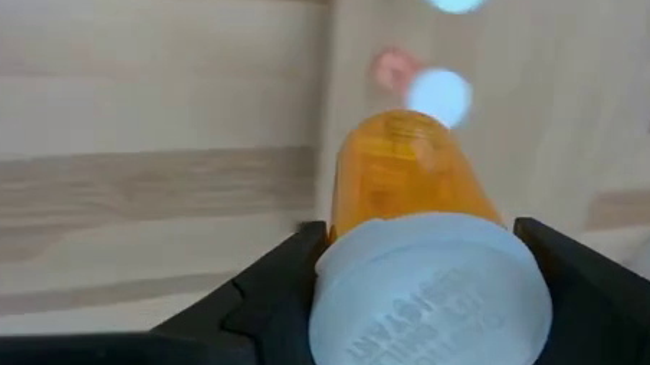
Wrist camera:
[INFO] farther item, the surface at (118, 222) vs the surface at (275, 275): The surface at (118, 222)
[INFO] the surface at (527, 134) depth: 10.7 inches
[INFO] the surface at (265, 321) range from camera: 2.7 inches
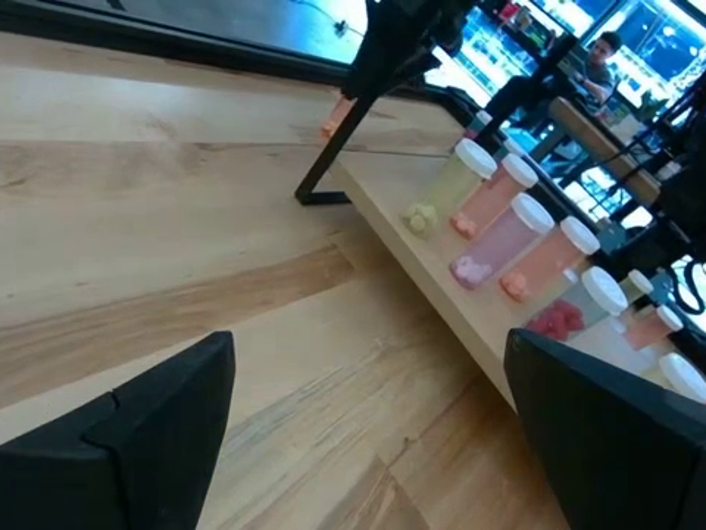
[INFO] farther item, the surface at (455, 99) vs the surface at (255, 252): The surface at (455, 99)
[INFO] the surface at (558, 267) depth: 12.3 inches
[INFO] the surface at (211, 370) range from camera: 3.4 inches
